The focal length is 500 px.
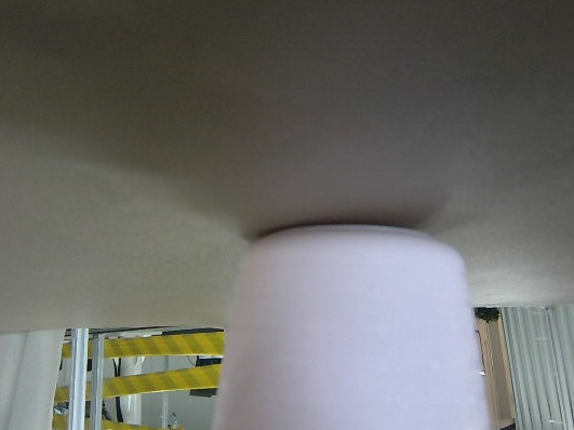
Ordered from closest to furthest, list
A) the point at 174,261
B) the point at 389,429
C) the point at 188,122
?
1. the point at 188,122
2. the point at 389,429
3. the point at 174,261

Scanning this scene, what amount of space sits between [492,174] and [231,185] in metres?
0.044

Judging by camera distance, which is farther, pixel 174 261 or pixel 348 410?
pixel 174 261

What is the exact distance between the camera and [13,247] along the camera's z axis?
0.409ft

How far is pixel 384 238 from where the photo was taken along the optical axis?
0.104m

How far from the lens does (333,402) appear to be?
87mm

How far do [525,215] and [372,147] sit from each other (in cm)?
6.7

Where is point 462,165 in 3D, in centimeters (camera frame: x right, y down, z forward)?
(2.7, -0.8, 7.8)

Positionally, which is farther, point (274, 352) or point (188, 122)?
point (274, 352)

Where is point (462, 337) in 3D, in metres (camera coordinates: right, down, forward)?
(0.035, 0.025, 0.101)

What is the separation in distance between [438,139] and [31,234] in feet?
0.294

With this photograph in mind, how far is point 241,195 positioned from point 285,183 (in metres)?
0.010

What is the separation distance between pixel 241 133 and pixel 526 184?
0.057 m

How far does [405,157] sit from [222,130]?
0.028 metres

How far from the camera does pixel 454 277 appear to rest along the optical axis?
0.108 metres

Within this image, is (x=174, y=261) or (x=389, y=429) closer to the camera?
(x=389, y=429)

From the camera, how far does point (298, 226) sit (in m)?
0.113

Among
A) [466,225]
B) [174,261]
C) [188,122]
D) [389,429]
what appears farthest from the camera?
[174,261]

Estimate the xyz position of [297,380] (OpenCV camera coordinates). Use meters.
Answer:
(0.002, 0.029, 0.089)

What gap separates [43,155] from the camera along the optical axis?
0.213 ft

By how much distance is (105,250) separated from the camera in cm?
13.4

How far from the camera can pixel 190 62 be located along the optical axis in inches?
1.77

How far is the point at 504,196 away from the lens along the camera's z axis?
0.323 ft
